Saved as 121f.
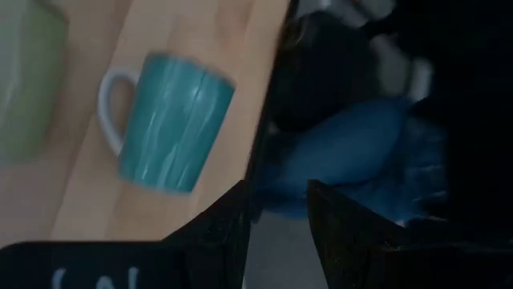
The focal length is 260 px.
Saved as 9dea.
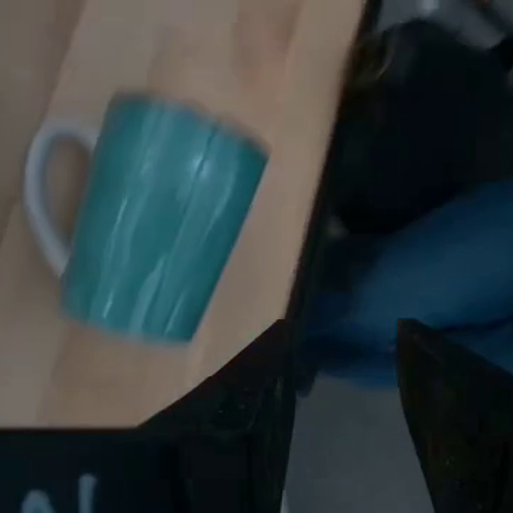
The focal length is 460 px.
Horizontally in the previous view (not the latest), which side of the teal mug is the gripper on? right
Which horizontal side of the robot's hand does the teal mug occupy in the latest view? left
